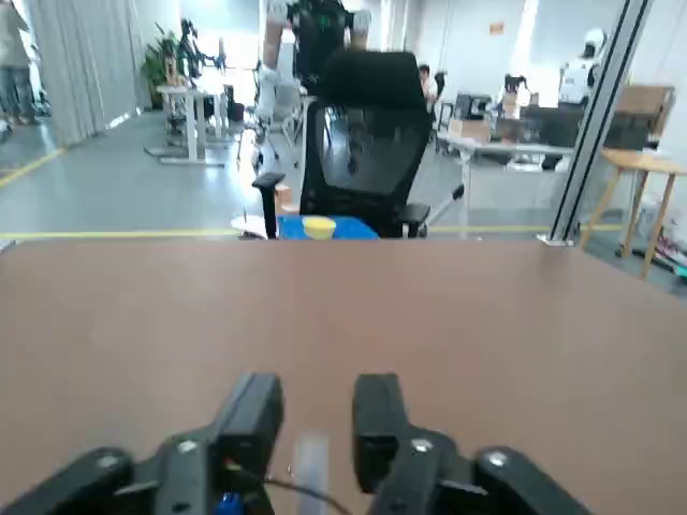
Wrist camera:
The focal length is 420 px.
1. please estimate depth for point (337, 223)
1.61 metres.
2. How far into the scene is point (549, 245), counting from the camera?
0.95 metres.
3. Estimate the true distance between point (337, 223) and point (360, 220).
0.13 metres.
